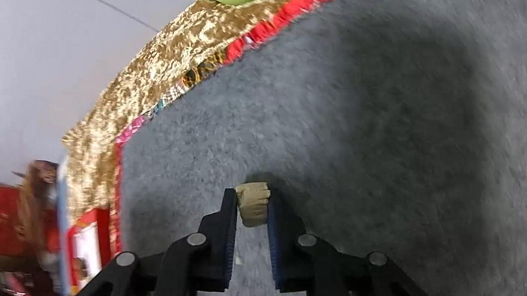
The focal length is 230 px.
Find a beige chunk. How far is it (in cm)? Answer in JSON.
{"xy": [253, 195], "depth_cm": 11.0}
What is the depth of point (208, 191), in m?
0.144
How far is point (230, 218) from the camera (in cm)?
9.3
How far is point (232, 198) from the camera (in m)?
0.107
